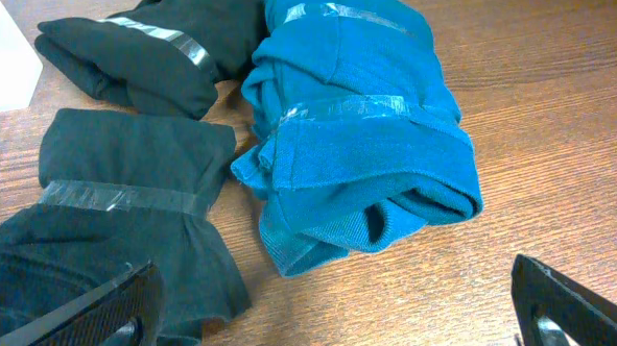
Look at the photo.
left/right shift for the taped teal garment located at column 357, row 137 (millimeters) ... 17 right
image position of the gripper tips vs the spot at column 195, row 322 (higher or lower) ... higher
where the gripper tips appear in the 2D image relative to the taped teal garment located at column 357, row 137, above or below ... below
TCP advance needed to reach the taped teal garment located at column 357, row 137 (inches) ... 3.7
